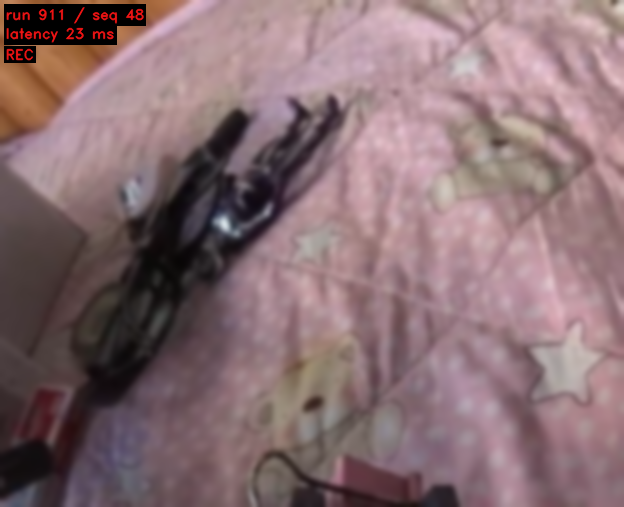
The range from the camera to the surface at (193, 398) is 234 millimetres.
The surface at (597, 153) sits 201 millimetres from the camera.
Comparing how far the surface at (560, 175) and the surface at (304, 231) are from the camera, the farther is the surface at (304, 231).
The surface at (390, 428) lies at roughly 175 millimetres from the camera.
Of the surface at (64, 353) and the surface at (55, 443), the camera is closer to the surface at (55, 443).
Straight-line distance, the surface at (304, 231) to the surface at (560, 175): 114 millimetres.
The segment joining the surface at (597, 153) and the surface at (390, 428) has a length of 129 millimetres.
